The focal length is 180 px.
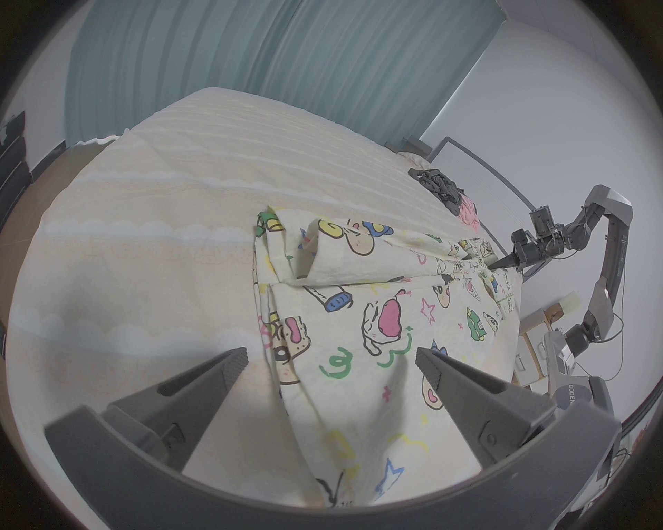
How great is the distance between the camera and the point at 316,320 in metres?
0.100

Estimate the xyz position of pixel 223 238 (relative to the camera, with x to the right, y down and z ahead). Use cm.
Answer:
(-7.9, -1.9, 12.1)

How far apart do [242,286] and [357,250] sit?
7.7cm

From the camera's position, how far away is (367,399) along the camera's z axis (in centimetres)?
8.2

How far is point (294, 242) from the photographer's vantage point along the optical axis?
0.420 ft

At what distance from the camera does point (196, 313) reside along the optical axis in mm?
81

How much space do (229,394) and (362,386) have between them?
6.8 cm

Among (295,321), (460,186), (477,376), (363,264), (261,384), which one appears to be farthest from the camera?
(460,186)

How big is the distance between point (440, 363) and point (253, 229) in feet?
0.500

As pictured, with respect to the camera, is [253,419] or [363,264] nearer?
[253,419]

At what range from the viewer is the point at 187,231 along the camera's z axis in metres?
0.109

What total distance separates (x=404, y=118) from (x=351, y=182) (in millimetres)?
1928

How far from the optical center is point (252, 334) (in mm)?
90

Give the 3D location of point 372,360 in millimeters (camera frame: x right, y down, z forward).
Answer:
(25, 57, 97)

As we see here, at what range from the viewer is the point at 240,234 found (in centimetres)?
13.0

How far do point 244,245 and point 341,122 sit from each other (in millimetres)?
1710

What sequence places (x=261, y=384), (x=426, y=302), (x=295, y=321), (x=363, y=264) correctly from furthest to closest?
(x=426, y=302) → (x=363, y=264) → (x=295, y=321) → (x=261, y=384)

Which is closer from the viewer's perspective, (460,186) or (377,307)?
(377,307)

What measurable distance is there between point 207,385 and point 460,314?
235mm

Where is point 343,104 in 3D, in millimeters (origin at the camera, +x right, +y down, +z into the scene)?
(110, -1331, 1172)

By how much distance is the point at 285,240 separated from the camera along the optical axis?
12.7 centimetres

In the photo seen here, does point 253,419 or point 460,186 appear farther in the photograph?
point 460,186

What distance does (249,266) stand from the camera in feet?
0.383
